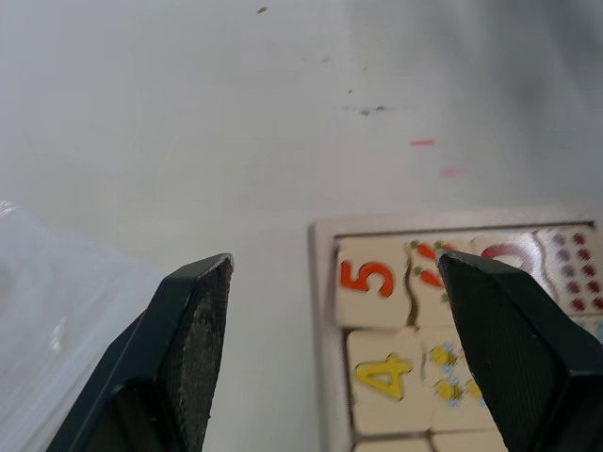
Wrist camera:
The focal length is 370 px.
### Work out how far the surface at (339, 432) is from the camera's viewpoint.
Approximately 13.3 centimeters.

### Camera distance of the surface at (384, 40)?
Approximately 20.4 centimeters.

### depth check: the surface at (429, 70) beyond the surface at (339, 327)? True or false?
true

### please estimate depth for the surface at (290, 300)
Estimated at 15.5 centimeters.

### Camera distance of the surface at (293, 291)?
I'd say 15.7 centimeters.

